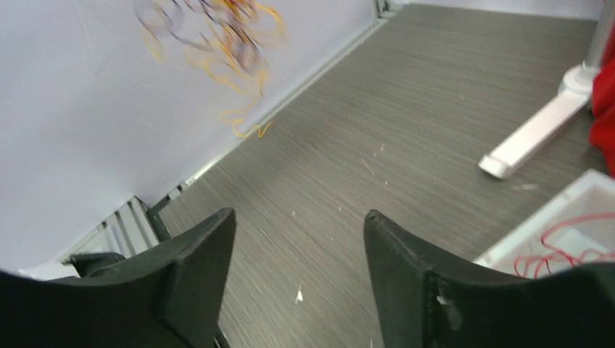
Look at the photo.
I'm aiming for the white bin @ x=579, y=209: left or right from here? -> right
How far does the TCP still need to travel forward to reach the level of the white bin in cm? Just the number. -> 6.7
